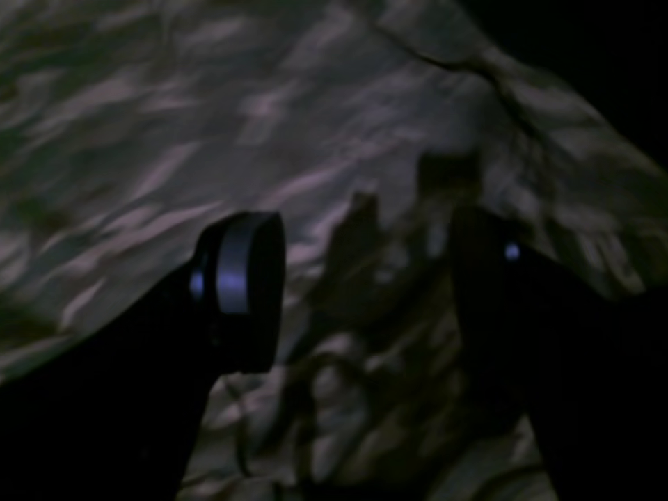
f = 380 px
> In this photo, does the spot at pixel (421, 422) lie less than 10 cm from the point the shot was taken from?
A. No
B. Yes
A
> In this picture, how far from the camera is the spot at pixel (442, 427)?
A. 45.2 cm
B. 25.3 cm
B
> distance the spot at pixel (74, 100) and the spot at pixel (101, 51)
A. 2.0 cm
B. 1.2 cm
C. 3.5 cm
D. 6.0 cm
C
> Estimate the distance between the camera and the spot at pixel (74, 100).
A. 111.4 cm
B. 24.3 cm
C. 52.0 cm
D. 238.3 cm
B
